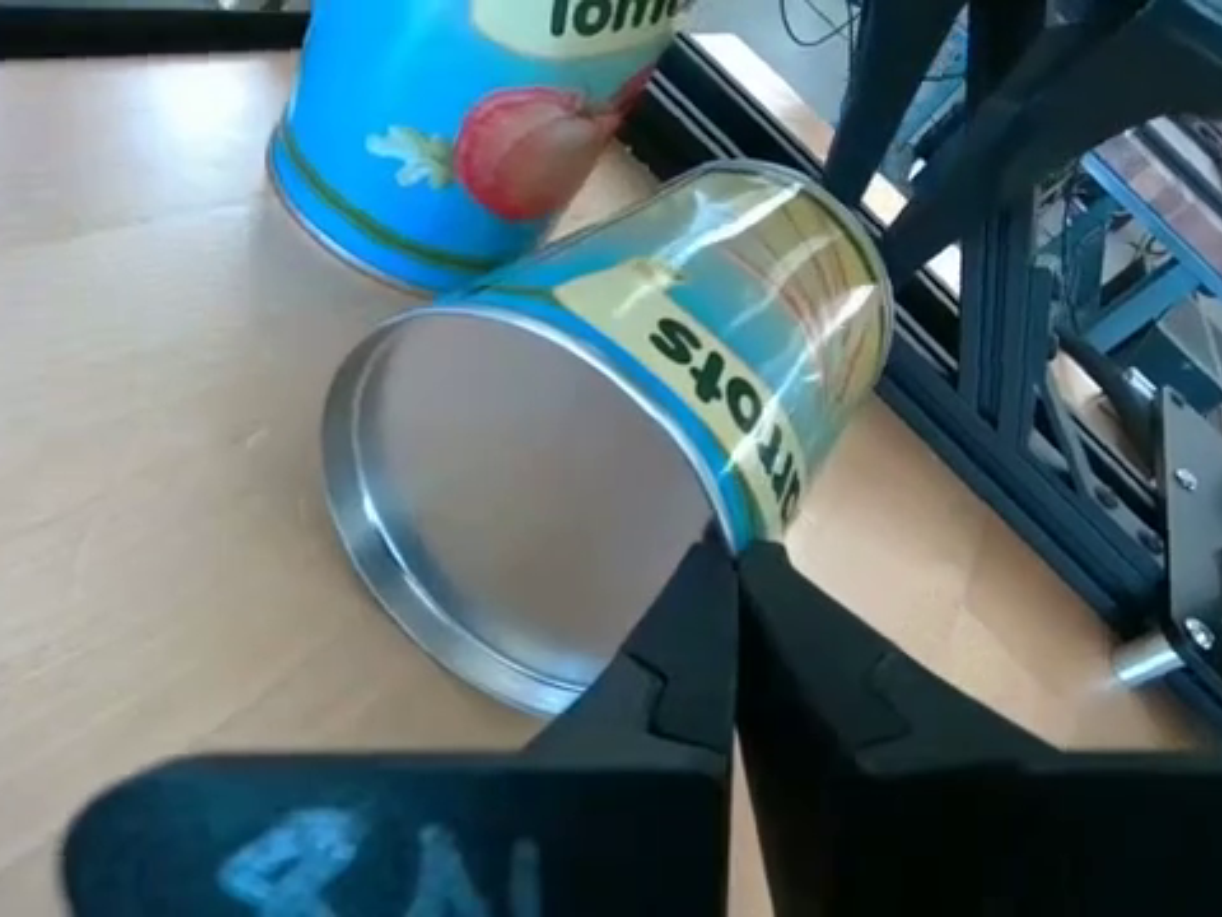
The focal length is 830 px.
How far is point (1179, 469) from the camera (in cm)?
33.6
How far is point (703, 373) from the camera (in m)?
0.109
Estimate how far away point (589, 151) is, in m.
0.168
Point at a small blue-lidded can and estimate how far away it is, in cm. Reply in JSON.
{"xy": [462, 100], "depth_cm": 14.5}
